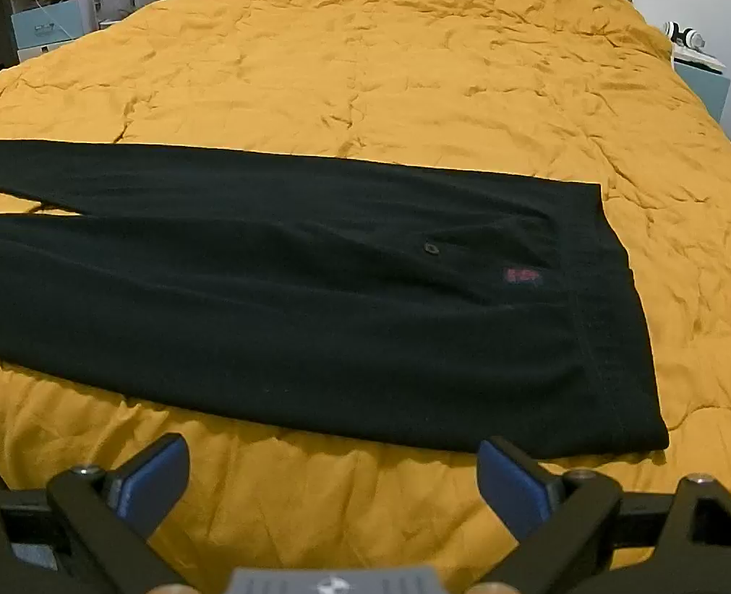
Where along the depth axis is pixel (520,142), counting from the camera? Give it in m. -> It's about 0.661 metres away.
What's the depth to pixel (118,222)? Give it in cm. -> About 45.1 centimetres from the camera.
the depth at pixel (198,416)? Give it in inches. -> That's 12.2 inches.
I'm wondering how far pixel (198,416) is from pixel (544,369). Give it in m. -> approx 0.216 metres
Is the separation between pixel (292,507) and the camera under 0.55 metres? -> yes
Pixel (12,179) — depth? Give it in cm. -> Depth: 56.6 centimetres.
